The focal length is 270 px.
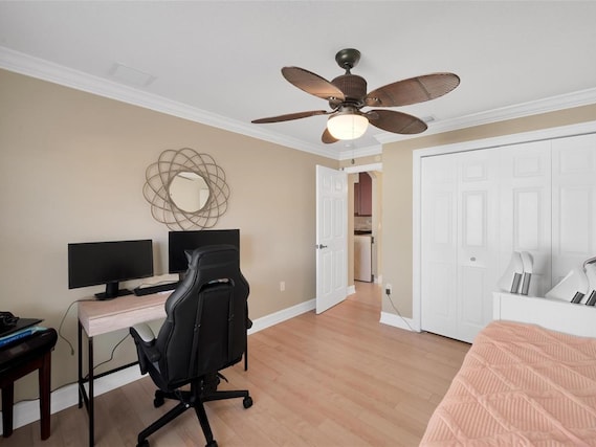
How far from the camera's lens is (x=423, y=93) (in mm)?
1348

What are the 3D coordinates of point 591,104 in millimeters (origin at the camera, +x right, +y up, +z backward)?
(2495, 1015, -2169)

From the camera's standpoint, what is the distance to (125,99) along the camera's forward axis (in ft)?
7.51

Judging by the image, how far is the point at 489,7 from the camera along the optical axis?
4.29 feet

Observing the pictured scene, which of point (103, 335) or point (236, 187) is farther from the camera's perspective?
point (236, 187)

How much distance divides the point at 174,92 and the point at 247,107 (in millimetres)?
624

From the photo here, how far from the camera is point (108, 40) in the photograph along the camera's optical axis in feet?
5.45

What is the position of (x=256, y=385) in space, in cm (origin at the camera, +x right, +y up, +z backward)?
(-33, -132, -220)

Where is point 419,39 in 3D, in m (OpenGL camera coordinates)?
(0.72, 1.09, -1.56)

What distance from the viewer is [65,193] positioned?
6.69 feet

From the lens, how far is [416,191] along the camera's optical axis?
3.10 metres

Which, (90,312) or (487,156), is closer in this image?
(90,312)

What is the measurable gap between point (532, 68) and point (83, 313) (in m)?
3.51

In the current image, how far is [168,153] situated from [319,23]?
1759mm

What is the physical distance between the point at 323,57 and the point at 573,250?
8.64 feet

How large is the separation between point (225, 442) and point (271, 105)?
8.50 feet

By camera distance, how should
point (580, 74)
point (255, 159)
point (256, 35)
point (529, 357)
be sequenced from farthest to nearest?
point (255, 159) → point (580, 74) → point (256, 35) → point (529, 357)

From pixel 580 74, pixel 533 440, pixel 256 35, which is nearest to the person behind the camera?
pixel 533 440

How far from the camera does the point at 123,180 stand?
229cm

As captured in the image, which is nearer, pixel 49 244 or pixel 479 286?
pixel 49 244

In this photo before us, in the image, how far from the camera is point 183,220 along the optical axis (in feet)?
8.69

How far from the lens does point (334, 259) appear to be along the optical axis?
3994 mm

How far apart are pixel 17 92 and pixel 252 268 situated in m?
2.36
